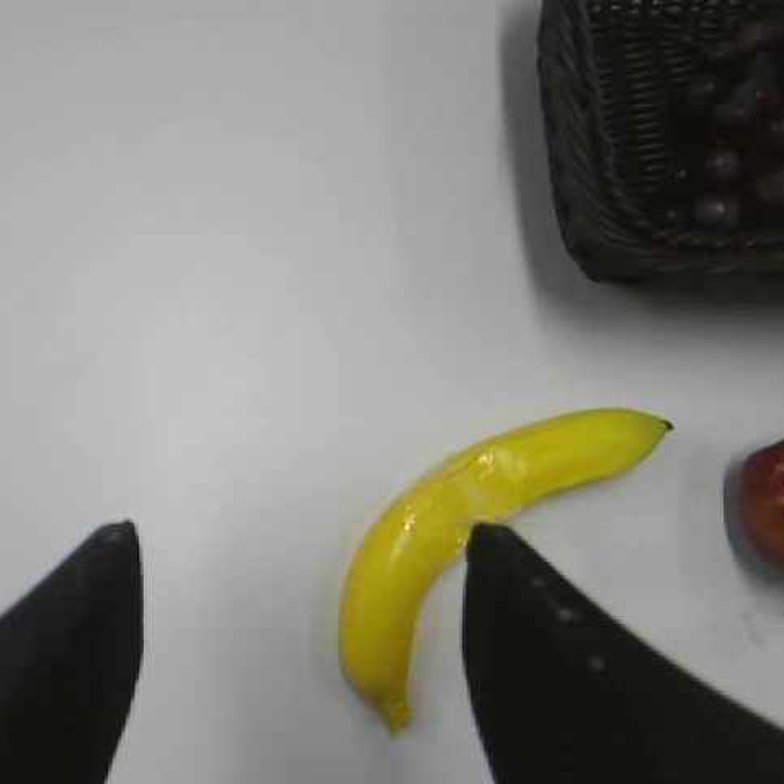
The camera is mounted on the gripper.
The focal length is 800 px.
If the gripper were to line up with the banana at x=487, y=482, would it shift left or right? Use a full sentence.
With respect to the fingers, the banana at x=487, y=482 is located on the right.
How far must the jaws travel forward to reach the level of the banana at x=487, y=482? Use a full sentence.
Looking down the gripper's axis, the fingertips are behind the banana at x=487, y=482 by 224 mm.
